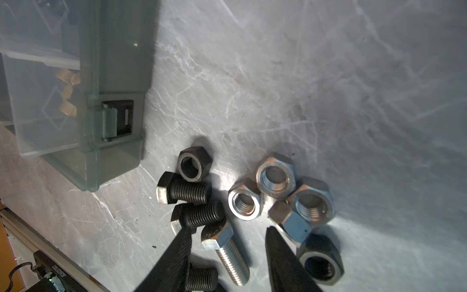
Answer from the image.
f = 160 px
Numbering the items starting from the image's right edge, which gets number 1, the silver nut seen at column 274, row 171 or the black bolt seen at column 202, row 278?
The silver nut.

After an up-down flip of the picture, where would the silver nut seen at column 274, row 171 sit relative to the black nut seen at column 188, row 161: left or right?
Right.

